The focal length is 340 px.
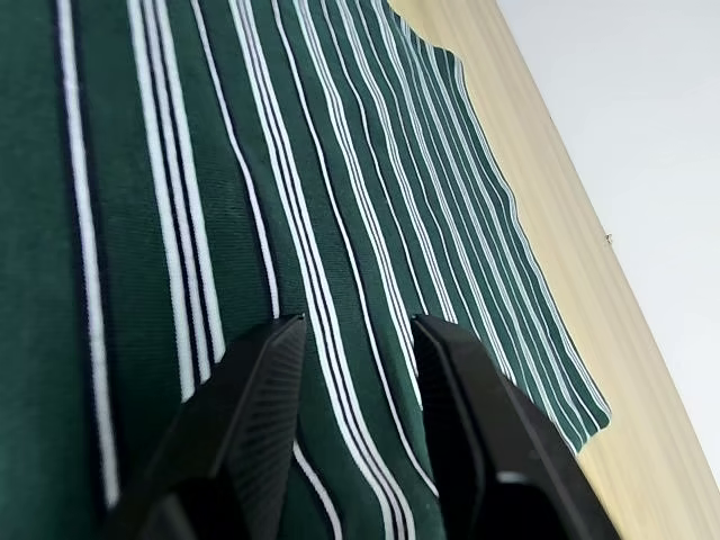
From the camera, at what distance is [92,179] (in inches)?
3.34

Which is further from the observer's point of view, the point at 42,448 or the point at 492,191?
the point at 492,191

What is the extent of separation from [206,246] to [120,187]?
0.081 feet

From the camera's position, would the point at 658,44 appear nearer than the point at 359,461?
No

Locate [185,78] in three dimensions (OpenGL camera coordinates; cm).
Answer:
(-5.8, 7.0, -11.3)

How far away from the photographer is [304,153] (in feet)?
0.465

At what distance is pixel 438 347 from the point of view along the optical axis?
75 mm

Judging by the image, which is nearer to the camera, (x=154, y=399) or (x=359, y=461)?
(x=154, y=399)

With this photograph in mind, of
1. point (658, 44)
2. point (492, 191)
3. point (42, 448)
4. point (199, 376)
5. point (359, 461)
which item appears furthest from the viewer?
point (658, 44)

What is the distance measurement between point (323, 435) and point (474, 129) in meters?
0.302

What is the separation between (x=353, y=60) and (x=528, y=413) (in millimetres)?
212

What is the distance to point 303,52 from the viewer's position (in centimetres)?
16.7

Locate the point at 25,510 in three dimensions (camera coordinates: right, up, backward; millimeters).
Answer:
(-60, -39, -59)

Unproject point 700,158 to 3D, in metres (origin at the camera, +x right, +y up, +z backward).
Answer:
(0.547, 0.214, -0.541)

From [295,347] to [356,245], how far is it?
2.49 inches

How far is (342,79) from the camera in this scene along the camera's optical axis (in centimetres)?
18.5

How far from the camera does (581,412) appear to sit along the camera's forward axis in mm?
250

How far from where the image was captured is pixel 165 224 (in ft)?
0.305

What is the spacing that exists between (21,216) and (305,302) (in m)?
0.072

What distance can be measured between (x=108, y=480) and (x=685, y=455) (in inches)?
24.12

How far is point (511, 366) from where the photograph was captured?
21.0 centimetres

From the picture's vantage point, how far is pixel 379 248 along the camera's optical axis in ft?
0.509

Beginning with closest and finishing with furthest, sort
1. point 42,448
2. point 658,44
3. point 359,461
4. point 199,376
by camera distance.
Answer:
point 42,448 → point 199,376 → point 359,461 → point 658,44
